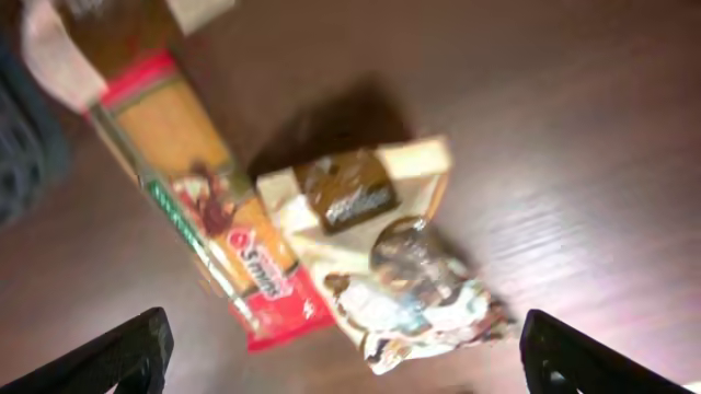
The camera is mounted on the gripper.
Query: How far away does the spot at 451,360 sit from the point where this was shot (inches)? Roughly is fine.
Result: 15 in
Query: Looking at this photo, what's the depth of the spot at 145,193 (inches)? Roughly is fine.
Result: 11 in
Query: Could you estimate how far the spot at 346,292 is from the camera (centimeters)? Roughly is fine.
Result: 32 cm
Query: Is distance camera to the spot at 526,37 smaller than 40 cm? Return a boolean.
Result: True
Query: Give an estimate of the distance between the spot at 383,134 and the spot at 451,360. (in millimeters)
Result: 256 mm
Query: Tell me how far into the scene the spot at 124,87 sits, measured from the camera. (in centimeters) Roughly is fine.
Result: 25 cm
